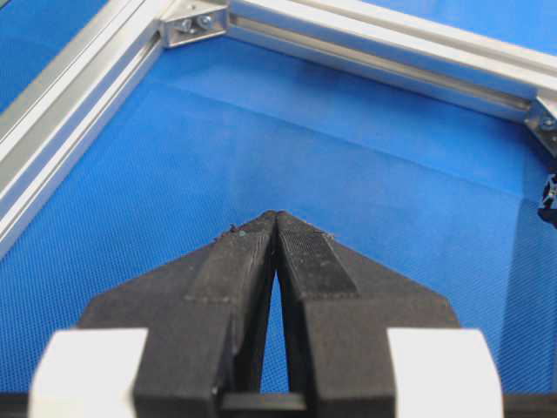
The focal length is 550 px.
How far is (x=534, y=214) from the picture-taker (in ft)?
0.886

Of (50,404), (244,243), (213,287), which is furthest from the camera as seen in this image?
(244,243)

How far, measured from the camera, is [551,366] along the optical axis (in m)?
0.225

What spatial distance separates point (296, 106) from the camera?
0.304m

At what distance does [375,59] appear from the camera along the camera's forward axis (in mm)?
314

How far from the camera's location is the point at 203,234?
25.2 centimetres

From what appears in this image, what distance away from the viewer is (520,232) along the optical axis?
0.264 m

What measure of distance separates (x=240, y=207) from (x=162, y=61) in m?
0.112

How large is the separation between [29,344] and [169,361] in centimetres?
17.7

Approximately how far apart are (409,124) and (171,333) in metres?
0.255

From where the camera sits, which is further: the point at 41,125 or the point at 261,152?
the point at 261,152

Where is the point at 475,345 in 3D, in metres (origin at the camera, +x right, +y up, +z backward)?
(0.025, -0.017, -0.067)

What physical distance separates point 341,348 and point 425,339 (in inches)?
0.42

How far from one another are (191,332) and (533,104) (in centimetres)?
27.7

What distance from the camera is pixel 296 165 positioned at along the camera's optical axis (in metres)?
0.279

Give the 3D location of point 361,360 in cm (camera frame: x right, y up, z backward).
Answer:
(1.1, -1.8, -6.6)

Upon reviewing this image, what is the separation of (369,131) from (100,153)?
0.459 feet

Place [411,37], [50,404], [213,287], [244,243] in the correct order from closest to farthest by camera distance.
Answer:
[50,404] → [213,287] → [244,243] → [411,37]

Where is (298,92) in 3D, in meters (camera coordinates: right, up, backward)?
(0.017, 0.063, -0.311)

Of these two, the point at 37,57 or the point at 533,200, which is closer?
the point at 533,200

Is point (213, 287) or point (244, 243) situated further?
point (244, 243)

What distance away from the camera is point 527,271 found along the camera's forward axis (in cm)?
25.1

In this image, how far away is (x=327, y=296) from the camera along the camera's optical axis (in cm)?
7.9
